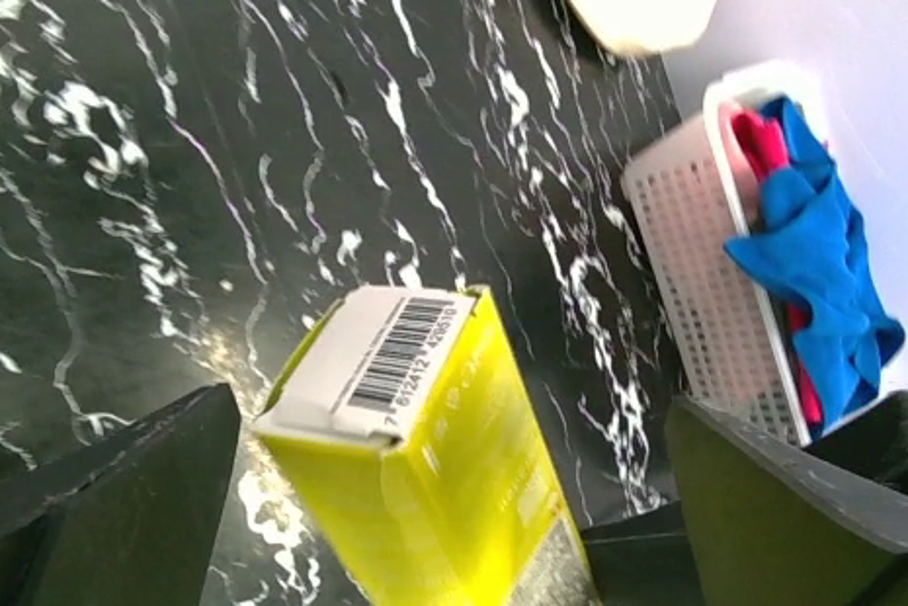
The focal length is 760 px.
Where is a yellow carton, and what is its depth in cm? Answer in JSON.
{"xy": [399, 427], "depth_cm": 14.0}
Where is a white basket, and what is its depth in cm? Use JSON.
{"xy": [682, 188], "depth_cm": 60.4}
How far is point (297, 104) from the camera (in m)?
0.417
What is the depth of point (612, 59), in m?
0.677
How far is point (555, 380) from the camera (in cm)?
54.3
